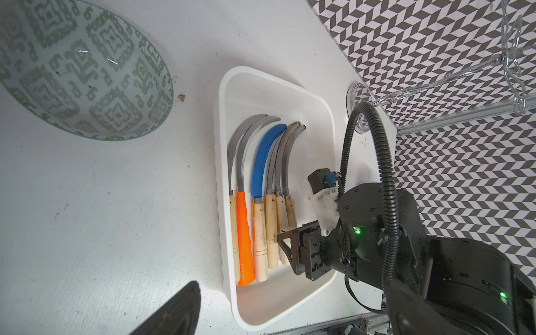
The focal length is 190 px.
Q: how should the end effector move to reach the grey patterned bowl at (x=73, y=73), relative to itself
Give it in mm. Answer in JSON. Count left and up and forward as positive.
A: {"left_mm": 217, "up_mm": 91, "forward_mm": 158}
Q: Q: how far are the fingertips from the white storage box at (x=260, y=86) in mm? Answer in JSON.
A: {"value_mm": 282}
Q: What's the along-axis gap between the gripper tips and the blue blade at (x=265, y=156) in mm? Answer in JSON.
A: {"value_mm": 286}
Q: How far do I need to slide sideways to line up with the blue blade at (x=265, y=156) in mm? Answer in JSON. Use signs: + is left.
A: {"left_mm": 30}
